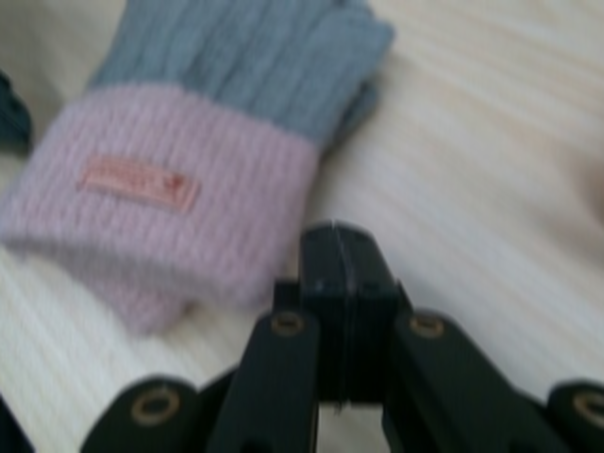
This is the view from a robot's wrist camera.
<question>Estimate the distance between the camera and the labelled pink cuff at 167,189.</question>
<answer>11.7 cm</answer>
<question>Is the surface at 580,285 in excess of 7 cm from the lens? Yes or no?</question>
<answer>yes</answer>
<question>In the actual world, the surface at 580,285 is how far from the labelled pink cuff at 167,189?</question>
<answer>12.7 cm</answer>
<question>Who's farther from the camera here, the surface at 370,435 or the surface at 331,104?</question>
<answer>the surface at 331,104</answer>
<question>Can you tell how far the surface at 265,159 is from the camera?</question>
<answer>13.3 cm</answer>
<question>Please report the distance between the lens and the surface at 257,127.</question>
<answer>13.8 cm</answer>
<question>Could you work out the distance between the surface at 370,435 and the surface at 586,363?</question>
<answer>6.5 cm</answer>
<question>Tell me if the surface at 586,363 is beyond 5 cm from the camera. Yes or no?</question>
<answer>yes</answer>
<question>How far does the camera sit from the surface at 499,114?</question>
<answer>15.2 cm</answer>
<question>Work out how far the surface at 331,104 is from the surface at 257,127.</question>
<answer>2.8 cm</answer>
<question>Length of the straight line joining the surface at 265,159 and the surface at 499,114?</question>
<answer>8.9 cm</answer>
